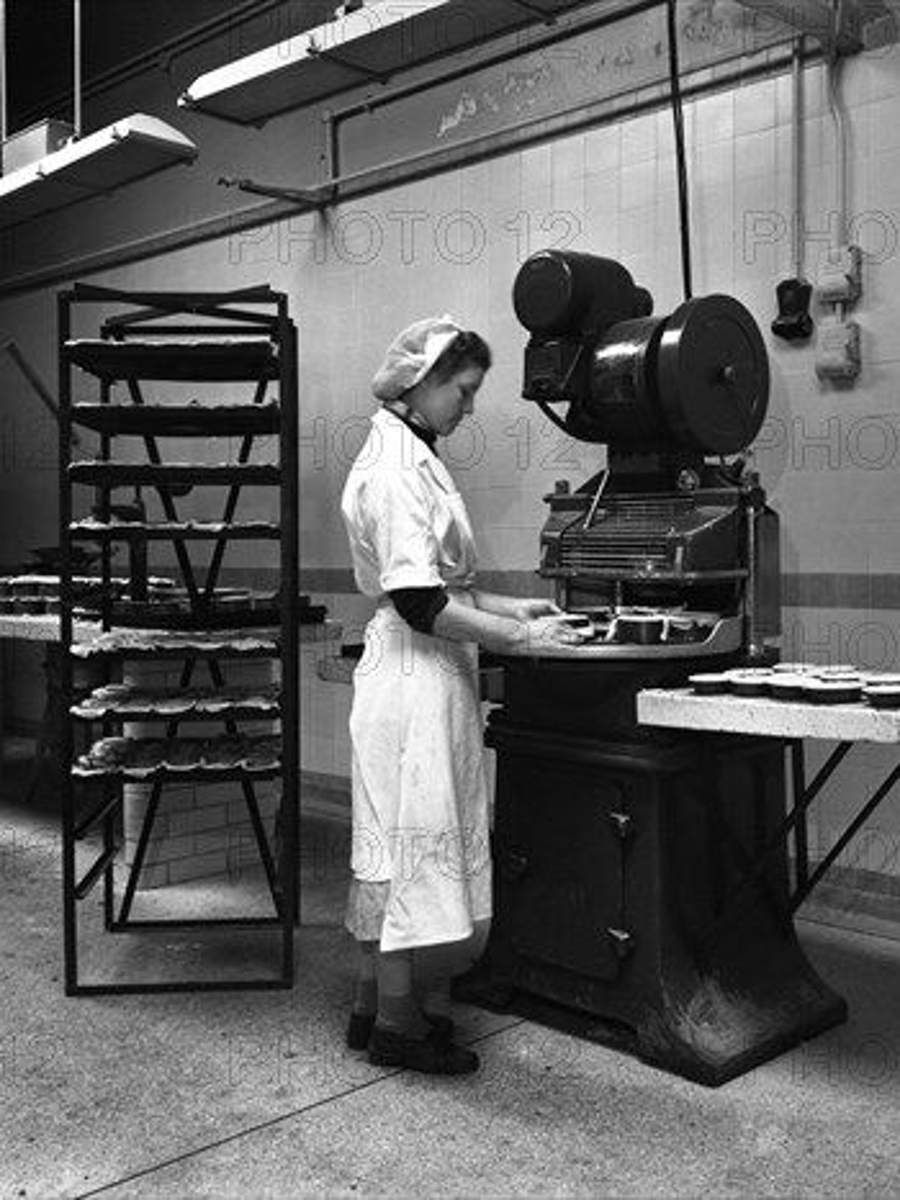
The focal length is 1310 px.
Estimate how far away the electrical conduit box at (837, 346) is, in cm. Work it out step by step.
Edge pixels: (838, 314), (837, 387)
Real size: about 22.5 cm
Size in the image = sqrt((838 - 837)^2 + (387 - 314)^2) = 73 px
Distance = focal length * real size / size in the image = 1310 * 22.5 / 73 = 403.8 cm
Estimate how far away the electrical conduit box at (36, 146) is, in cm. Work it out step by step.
Edge pixels: (0, 159), (72, 126)
Real size: about 29.3 cm
Size in the image = sqrt((72 - 0)^2 + (159 - 126)^2) = 79 px
Distance = focal length * real size / size in the image = 1310 * 29.3 / 79 = 485.9 cm
